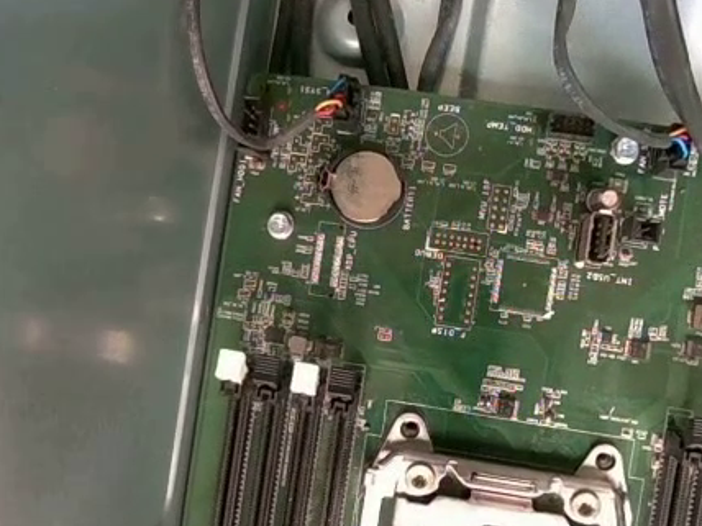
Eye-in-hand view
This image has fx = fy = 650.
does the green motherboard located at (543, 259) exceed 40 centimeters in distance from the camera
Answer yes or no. no
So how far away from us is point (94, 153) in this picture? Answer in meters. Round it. about 0.13 meters
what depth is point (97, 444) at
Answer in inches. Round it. about 6 inches
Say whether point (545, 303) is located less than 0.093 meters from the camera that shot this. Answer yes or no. no
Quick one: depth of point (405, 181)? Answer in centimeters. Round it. about 19 centimeters
